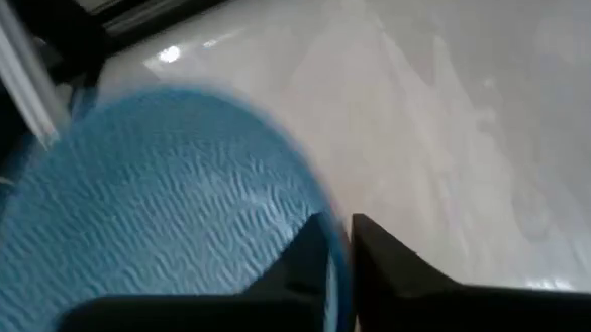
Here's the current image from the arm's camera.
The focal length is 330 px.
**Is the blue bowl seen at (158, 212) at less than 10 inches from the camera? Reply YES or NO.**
YES

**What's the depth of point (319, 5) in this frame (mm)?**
around 254 millimetres

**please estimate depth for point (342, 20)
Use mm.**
around 239 millimetres

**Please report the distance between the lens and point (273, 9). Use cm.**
around 27.4 centimetres

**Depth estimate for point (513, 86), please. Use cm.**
around 17.0 centimetres

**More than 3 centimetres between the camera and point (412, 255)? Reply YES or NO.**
YES

